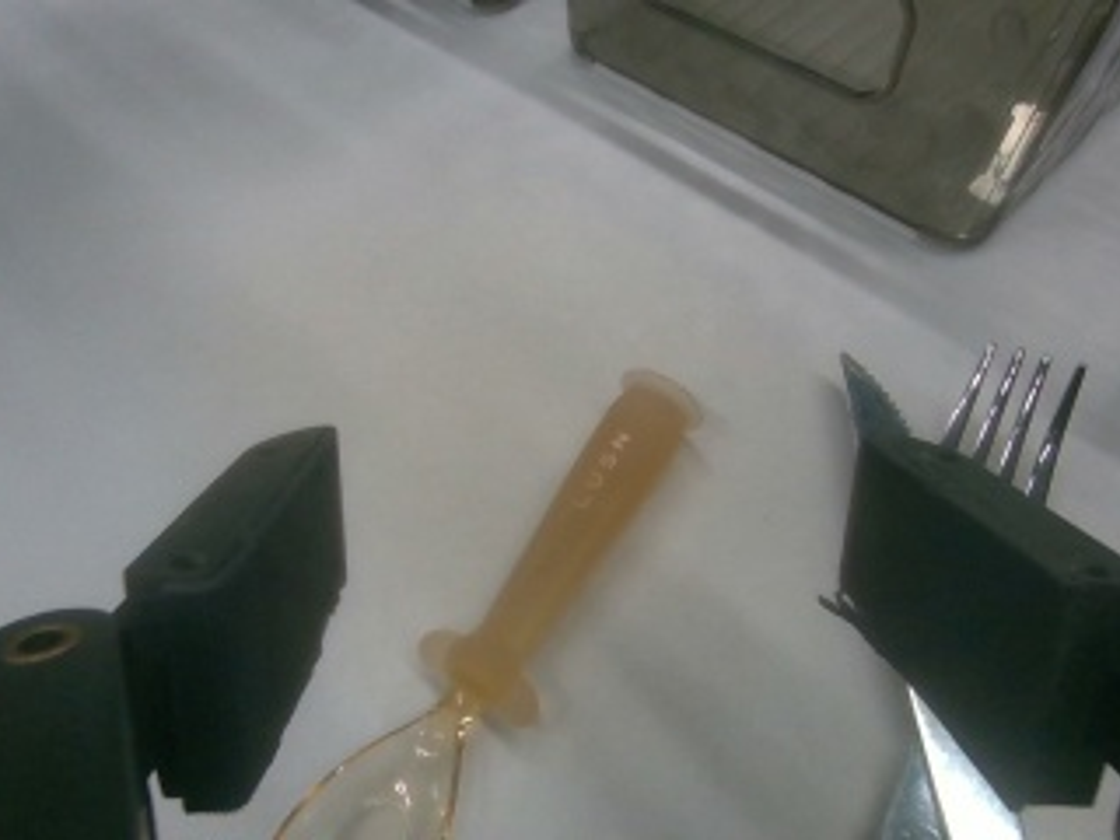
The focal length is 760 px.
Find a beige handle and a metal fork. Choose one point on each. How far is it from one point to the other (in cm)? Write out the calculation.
Beige handle: pixel (631, 449), depth ≈ 16.9 cm
Metal fork: pixel (950, 806), depth ≈ 13.1 cm
Offset in the image plane ≈ 7.8 cm
Depth offset = 16.9 - 13.1 = 3.8 cm
Distance = √(offset in the image plane² + depth offset²) = √(7.8² + 3.8²) = 8.7 cm
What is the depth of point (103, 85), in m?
0.286
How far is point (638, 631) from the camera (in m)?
0.160
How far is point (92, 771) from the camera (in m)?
0.050
